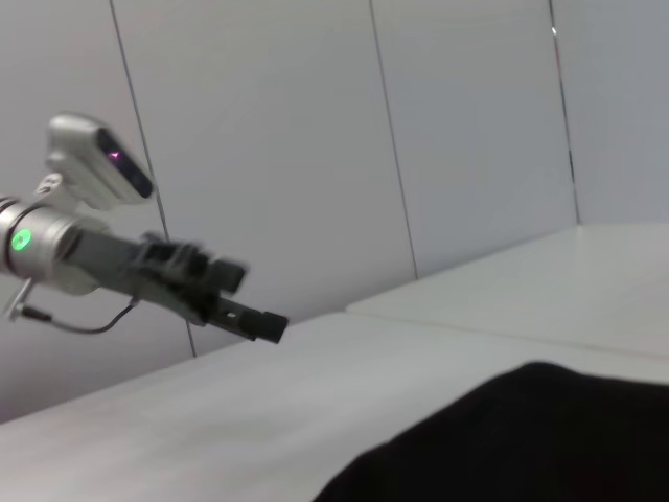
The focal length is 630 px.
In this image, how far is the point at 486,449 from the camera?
42.5cm

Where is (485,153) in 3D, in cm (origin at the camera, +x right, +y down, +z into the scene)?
(25.5, -17.6, 111.6)

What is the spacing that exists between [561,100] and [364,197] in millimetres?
461

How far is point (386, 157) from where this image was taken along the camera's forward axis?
102.1 cm

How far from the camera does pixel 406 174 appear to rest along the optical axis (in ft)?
3.414

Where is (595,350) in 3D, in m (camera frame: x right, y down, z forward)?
(0.229, 0.088, 0.573)

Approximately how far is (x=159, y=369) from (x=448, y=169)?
57.0 cm

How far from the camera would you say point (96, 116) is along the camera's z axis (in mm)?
813

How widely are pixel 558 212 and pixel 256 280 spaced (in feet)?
2.014

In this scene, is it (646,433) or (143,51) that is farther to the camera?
(143,51)

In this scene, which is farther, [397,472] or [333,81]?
[333,81]

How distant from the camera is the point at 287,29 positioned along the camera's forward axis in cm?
93.1

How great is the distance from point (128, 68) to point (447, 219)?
1.828 ft

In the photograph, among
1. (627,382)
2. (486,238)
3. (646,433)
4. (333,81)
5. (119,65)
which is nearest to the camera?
(646,433)

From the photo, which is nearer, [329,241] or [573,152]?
[329,241]

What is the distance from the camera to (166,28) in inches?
33.50

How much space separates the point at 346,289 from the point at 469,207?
279mm

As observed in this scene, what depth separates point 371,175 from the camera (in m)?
1.009

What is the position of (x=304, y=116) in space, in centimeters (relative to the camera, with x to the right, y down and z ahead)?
(-5.3, -20.5, 94.9)

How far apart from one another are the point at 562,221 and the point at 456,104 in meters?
0.323

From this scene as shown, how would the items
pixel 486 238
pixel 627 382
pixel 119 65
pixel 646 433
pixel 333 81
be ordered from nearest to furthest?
pixel 646 433 → pixel 627 382 → pixel 119 65 → pixel 333 81 → pixel 486 238

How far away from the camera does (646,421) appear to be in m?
0.424

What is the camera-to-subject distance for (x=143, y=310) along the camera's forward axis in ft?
2.756
